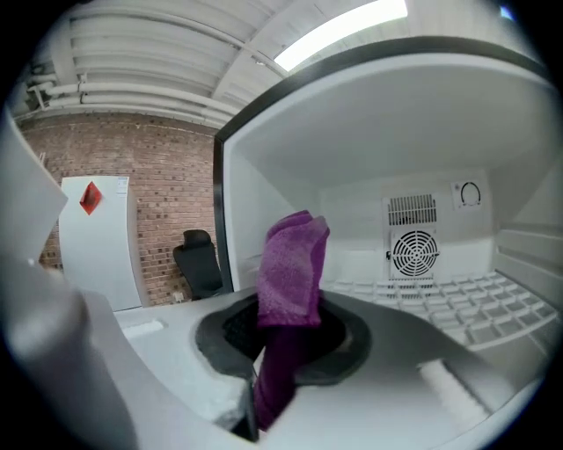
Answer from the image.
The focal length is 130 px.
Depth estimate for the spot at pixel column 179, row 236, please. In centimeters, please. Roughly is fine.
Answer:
113 cm.
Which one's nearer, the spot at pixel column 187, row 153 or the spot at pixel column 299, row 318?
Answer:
The spot at pixel column 299, row 318.
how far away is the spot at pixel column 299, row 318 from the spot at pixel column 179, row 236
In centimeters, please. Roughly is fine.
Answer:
153 cm.
